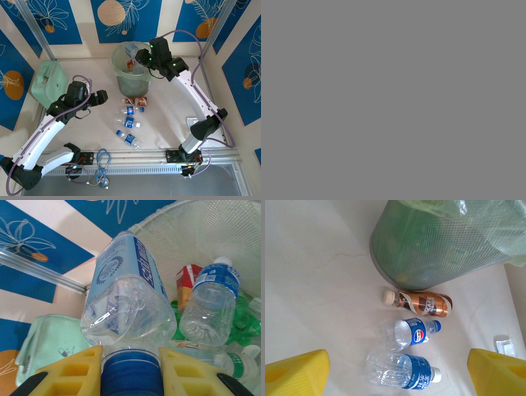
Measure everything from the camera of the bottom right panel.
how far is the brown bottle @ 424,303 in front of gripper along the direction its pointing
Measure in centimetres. Roughly 25.0 centimetres.
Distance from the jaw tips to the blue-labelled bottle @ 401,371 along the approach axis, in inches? The blue-labelled bottle @ 401,371 is 5.2 inches ahead.
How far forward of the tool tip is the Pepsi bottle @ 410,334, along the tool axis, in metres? 0.183 metres forward.
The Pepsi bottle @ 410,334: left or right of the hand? It's right for the Pepsi bottle @ 410,334.
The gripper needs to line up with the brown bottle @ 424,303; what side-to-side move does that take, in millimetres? It's 61 millimetres to the right.
